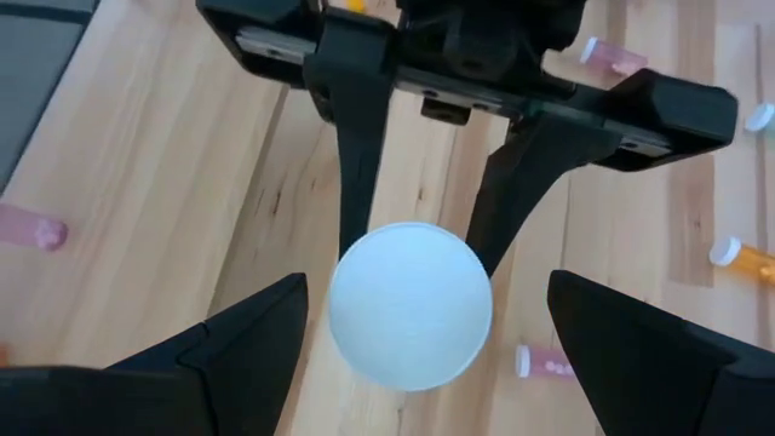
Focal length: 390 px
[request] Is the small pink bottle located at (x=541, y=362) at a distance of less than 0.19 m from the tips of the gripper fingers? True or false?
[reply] False.
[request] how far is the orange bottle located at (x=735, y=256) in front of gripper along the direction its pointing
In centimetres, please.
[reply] 21.3 cm ahead.
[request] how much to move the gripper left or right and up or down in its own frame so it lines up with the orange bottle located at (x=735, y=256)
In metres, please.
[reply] It's 0.289 m right and 0.088 m down in the gripper's frame.
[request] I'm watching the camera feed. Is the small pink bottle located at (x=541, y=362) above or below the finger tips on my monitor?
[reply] The small pink bottle located at (x=541, y=362) appears below the finger tips in the shot.
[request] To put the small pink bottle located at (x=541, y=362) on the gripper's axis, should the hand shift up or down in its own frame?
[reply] The gripper should go down.
